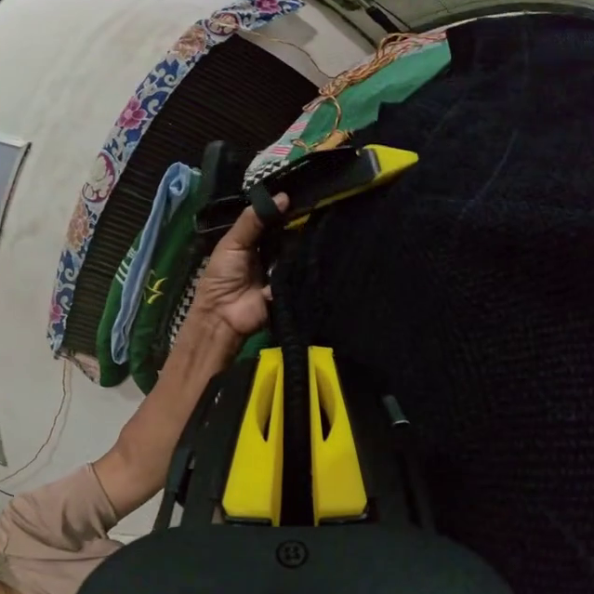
The point at (422,548) vs the point at (78,311), which is nearer the lens? Reply in plain English.

Of the point at (422,548) and the point at (78,311), the camera is closer to the point at (422,548).

Estimate the distance from the camera to the point at (229,125). Reply in plain English.

The estimated depth of the point at (229,125) from the camera is 97.0 cm.

Please tell me the depth of the point at (96,206) as seen from the camera. Reply in plain English.

The point at (96,206) has a depth from the camera of 91.0 cm.

Estimate the camera's range to the point at (289,121). Reply in plain English.

The distance between the lens and the point at (289,121) is 102.0 cm.

The point at (155,159): less than 200 cm from camera?

yes

Judging from the image, how far is the point at (96,206) from the point at (155,159)? Reply in plain English.

The point at (96,206) and the point at (155,159) sit about 31.7 cm from each other.

At what distance from the camera does the point at (164,162) appear? Reply in plain English.

The picture puts the point at (164,162) at a depth of 95.0 cm.

